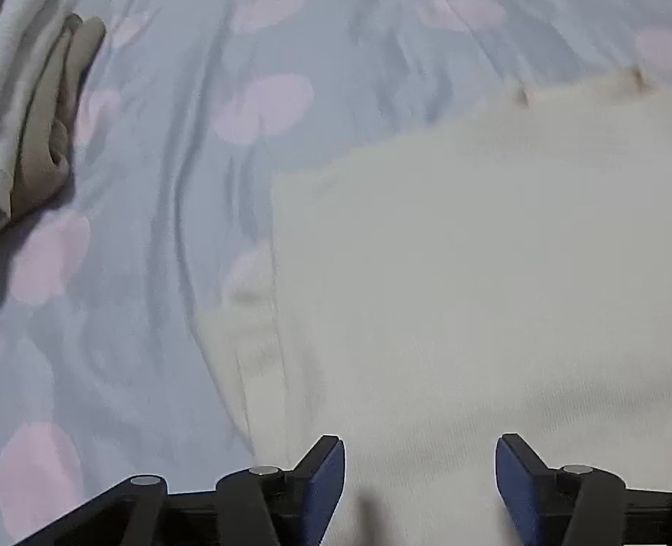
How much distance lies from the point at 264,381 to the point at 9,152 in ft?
0.81

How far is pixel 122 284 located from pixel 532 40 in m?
0.34

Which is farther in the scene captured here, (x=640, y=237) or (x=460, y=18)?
(x=460, y=18)

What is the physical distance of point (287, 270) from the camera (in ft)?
0.91

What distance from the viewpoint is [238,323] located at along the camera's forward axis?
0.28 meters

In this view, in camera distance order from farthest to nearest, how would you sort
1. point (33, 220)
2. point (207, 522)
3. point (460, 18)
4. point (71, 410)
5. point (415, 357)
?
point (460, 18)
point (33, 220)
point (71, 410)
point (415, 357)
point (207, 522)

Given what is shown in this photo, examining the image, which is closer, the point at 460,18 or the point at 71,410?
the point at 71,410

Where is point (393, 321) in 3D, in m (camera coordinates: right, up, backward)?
(0.027, -0.023, -0.252)

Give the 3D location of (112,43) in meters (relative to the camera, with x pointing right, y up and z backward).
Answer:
(-0.239, 0.237, -0.490)

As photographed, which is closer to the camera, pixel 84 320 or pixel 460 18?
pixel 84 320

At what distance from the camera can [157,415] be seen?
25.8 cm

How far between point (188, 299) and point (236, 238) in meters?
0.04

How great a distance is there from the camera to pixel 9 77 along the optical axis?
0.34 metres

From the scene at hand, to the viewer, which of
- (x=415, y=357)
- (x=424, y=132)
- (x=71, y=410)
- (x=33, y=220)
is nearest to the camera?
(x=415, y=357)

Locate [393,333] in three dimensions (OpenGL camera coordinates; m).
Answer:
(0.027, -0.028, -0.249)

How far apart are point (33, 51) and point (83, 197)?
15.9 centimetres

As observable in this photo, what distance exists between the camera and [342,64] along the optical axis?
0.39m

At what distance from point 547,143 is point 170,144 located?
0.25 m

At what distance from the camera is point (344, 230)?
28.1cm

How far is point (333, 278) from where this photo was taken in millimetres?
270

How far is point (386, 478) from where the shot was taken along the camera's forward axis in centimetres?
21.4

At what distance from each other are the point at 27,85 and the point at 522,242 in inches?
14.95

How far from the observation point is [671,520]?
7.6 cm
